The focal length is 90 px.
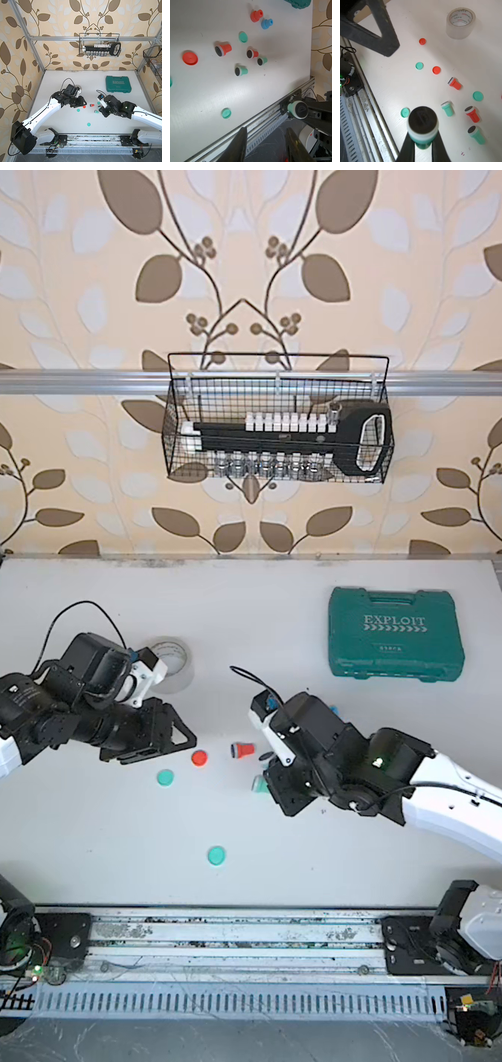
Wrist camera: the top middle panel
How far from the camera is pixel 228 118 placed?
0.297 metres

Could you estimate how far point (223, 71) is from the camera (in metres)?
0.267

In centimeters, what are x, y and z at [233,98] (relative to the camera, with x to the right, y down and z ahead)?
(-5.0, 5.1, 29.5)

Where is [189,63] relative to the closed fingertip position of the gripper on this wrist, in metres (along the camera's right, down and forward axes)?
(-0.148, -0.087, 0.132)

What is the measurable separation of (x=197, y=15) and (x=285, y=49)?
12.48 inches

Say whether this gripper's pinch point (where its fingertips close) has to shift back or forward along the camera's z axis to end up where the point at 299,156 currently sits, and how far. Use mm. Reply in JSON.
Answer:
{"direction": "back", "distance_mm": 39}

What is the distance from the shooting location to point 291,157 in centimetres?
7.3

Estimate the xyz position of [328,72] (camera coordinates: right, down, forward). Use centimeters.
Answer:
(52.5, -5.1, 52.7)

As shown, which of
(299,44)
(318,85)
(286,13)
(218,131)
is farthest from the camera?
(318,85)

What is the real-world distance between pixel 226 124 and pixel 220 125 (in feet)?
0.056

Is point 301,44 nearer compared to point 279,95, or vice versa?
point 279,95

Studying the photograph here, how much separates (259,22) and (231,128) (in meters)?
0.339

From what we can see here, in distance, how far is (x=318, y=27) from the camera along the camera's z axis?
518 mm

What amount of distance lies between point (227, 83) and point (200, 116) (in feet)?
0.322

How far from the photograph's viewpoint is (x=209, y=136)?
276 mm

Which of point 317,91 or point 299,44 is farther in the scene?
point 317,91

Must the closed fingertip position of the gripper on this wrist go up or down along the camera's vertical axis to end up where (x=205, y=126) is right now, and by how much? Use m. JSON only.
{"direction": "down", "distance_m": 0.064}

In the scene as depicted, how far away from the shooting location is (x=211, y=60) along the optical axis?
24.8cm

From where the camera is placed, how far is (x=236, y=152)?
0.068 metres

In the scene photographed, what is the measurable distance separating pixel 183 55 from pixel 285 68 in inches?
13.97

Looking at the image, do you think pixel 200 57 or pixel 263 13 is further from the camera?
pixel 263 13

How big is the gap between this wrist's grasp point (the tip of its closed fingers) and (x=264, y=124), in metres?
0.322

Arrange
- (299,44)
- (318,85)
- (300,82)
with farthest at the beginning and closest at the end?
(318,85), (300,82), (299,44)

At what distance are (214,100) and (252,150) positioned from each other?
25.8 cm

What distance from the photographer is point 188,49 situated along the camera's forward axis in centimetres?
22.2

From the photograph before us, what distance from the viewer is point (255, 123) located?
0.357 metres

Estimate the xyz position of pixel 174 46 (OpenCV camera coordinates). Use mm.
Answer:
(-150, -64, 211)
